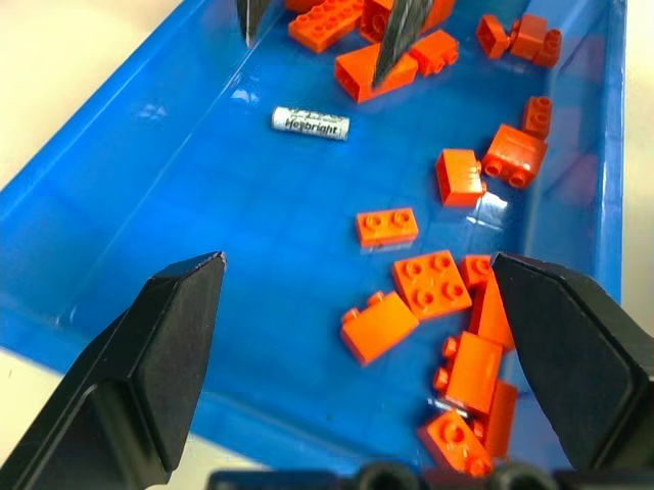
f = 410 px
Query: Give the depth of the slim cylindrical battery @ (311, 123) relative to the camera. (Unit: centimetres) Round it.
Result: 22 cm
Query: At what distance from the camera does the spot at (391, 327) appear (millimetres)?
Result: 170 mm
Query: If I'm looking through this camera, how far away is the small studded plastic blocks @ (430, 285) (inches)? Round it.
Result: 7 in
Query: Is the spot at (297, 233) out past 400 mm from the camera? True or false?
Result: False
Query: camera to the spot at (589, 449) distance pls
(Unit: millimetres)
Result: 67 mm
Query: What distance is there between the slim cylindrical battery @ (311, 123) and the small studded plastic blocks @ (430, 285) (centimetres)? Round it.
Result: 11 cm
